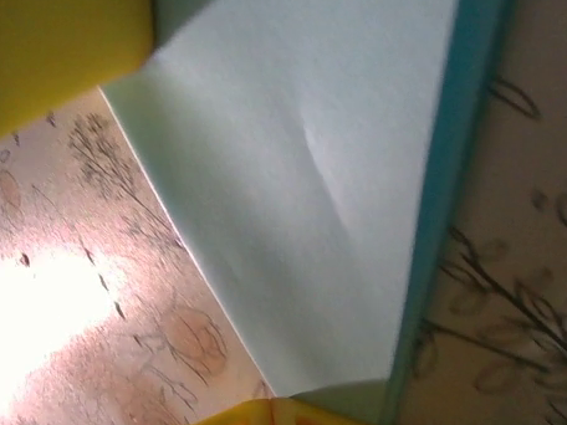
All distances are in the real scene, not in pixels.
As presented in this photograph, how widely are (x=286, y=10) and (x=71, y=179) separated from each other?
71mm

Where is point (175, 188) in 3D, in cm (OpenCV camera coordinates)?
(-2.0, -0.4, 9.1)

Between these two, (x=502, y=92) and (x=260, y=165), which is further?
(x=260, y=165)

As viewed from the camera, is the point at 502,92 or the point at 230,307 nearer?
the point at 502,92

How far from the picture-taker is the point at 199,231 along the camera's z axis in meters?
0.091

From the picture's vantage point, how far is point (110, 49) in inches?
2.92

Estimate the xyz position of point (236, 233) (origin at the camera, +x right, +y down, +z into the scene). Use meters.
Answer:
(-0.008, 0.004, 0.085)

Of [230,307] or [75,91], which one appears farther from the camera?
[230,307]

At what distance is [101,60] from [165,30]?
0.043 ft

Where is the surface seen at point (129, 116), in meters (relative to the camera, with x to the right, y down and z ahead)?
(-0.029, -0.018, 0.093)

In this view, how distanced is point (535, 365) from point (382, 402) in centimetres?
2.5

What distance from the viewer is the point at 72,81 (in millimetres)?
70

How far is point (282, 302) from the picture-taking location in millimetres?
83

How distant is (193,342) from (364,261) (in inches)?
1.90

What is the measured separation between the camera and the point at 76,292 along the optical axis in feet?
0.415

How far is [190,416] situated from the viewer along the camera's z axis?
11.1 cm

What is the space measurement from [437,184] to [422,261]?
0.011 m

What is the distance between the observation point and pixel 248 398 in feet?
0.317

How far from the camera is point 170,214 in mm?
94

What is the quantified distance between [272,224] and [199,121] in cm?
2.1

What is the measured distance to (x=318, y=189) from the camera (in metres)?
0.072
